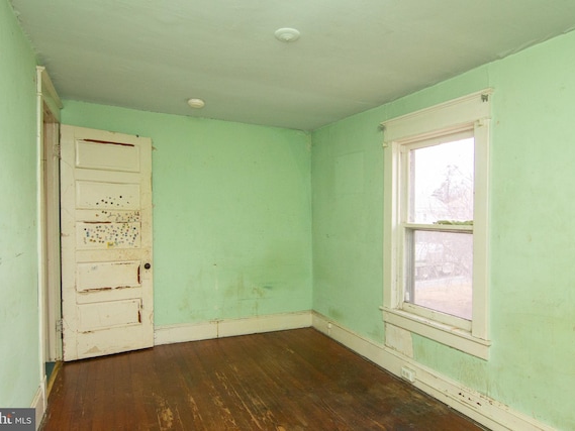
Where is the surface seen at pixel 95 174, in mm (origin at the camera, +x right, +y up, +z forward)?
(-1866, 403, 3380)

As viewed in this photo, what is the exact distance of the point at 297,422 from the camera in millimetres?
2377

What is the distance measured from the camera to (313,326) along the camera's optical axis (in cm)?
441

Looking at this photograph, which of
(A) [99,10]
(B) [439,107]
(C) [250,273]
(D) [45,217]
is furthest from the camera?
(C) [250,273]

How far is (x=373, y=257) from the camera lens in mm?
3418

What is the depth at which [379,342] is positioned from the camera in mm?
3307

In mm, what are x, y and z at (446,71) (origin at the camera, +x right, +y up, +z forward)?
(1147, 1044, 2499)

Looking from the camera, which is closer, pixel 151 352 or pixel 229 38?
pixel 229 38

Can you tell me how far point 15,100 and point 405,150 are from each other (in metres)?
2.87

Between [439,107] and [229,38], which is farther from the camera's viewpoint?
[439,107]

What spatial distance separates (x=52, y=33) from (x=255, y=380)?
114 inches

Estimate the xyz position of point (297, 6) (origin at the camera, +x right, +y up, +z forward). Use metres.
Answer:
(0.05, 1.04, 1.73)

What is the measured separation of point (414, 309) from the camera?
3.03 meters

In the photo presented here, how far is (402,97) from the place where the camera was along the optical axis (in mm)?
3066

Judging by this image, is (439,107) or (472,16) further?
(439,107)

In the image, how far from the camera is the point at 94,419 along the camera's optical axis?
2.40 m

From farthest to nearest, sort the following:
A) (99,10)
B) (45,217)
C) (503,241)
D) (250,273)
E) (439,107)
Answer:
1. (250,273)
2. (45,217)
3. (439,107)
4. (503,241)
5. (99,10)

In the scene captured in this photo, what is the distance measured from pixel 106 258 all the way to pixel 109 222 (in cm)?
36

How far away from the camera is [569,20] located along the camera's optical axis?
71.5 inches

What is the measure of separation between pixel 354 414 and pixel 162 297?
229 centimetres

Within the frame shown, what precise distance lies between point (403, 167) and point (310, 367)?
206 cm

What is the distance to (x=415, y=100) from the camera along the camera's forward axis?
294 centimetres

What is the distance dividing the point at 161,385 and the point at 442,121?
311 cm
